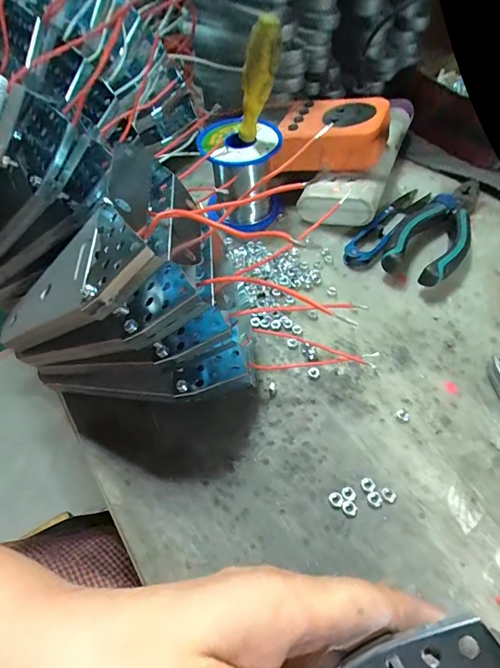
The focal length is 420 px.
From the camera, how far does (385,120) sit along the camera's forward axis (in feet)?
1.079

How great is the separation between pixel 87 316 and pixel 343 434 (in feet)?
0.498

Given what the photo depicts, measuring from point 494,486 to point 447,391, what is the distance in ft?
0.188

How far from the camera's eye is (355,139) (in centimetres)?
31.9

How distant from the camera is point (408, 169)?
0.394 metres

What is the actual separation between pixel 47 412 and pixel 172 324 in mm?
1018

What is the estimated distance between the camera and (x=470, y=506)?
0.701 feet

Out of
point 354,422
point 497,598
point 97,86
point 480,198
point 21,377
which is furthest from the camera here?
point 21,377

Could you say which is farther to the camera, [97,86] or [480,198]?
[480,198]

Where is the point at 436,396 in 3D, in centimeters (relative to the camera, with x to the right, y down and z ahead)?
(11.2, 3.8, 25.2)

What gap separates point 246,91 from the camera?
0.296m

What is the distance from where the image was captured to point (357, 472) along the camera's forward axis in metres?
0.226

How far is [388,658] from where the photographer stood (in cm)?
12.5

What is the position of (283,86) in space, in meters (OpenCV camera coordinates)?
(0.030, -0.220, 0.371)

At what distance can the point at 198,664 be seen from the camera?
0.373 ft

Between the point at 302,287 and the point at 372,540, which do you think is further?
the point at 302,287

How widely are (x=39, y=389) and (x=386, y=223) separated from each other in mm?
975

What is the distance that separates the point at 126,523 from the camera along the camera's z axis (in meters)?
0.218

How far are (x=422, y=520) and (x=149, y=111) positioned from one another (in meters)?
0.376

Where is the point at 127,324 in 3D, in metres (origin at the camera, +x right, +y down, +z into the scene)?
(-0.057, -0.005, 0.194)

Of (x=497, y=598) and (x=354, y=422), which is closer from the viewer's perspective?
(x=497, y=598)

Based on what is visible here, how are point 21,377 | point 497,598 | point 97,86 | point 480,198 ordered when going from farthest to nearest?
point 21,377
point 480,198
point 97,86
point 497,598
